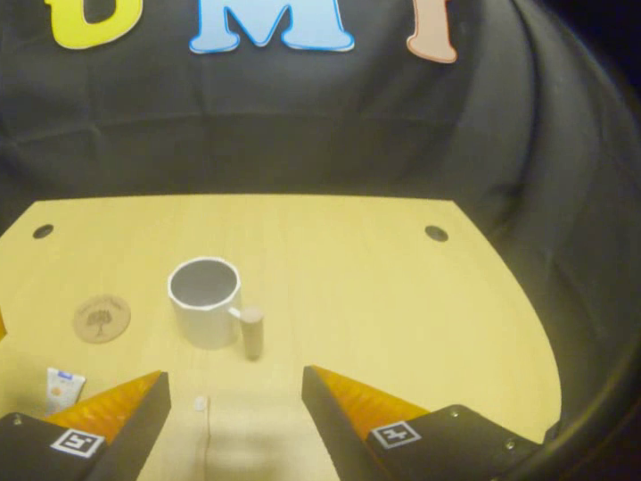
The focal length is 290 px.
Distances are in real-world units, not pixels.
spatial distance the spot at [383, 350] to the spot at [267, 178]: 50.2 cm
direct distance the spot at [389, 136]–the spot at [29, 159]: 99.3 cm
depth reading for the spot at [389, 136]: 64.4 cm
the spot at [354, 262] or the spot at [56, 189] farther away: The spot at [56, 189]
